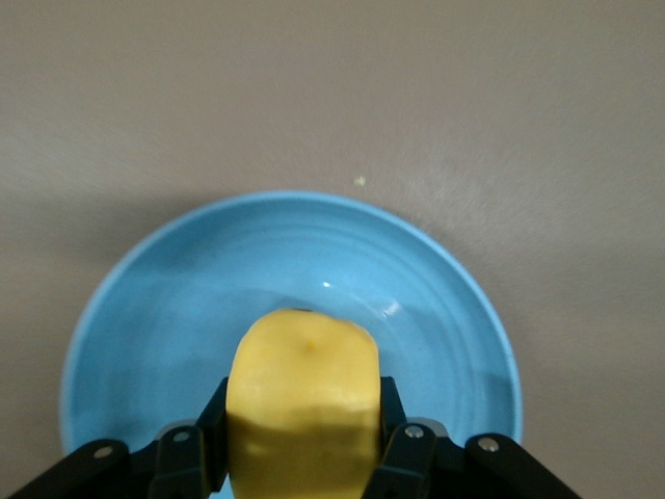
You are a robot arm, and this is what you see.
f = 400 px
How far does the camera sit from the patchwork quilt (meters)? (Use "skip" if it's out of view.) skip
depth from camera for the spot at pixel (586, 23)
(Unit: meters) The depth is 0.179 m.
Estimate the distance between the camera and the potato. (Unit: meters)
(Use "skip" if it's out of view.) Maybe 0.128 m.
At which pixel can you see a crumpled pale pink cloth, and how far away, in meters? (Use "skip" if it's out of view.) skip
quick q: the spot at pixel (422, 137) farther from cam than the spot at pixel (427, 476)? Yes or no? Yes.
